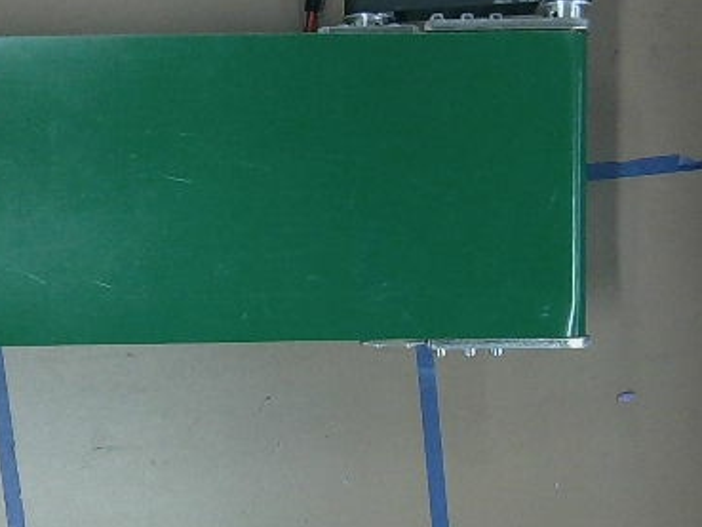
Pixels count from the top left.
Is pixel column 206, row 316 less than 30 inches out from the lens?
yes
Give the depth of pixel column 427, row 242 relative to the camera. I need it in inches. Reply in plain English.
Maybe 17.2 inches.
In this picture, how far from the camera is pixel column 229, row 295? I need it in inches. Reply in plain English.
It's 17.3 inches away.
